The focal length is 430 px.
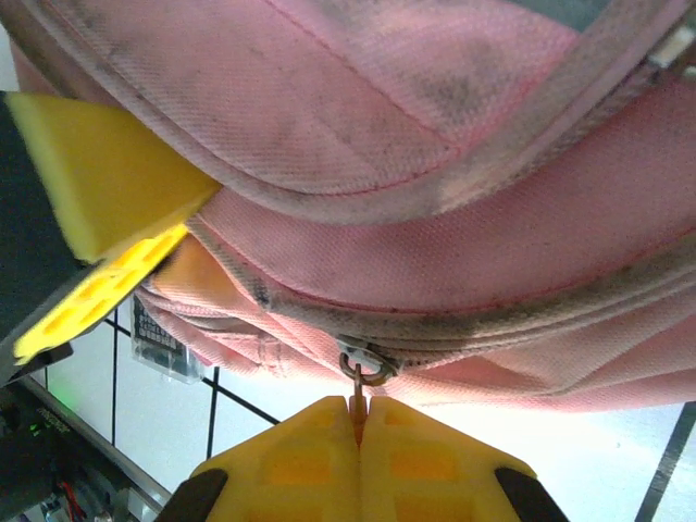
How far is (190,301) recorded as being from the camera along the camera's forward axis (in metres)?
0.125

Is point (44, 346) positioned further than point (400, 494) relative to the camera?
Yes

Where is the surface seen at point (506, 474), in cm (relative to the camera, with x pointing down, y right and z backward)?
(3.0, 2.3, -6.1)

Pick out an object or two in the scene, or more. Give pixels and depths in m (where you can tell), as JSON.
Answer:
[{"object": "backpack", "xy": [457, 240], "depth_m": 0.087}, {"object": "calculator", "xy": [163, 339]}]

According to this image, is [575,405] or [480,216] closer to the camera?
[480,216]

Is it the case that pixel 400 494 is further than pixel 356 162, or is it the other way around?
pixel 356 162

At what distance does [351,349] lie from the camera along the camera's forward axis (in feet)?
0.328

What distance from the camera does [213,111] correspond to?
87 millimetres

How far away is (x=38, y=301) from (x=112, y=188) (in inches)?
0.99

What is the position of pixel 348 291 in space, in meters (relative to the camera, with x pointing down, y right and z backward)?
(0.006, 0.000, -0.096)

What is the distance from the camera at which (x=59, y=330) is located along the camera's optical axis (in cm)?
9.5

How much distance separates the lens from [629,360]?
0.323 feet

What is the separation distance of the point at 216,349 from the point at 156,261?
0.041 metres

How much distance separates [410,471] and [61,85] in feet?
0.381

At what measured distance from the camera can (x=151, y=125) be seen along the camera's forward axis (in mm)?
91

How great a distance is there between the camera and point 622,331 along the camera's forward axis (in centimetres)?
9.0

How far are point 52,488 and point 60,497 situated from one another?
0.014m

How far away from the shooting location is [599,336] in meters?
0.092
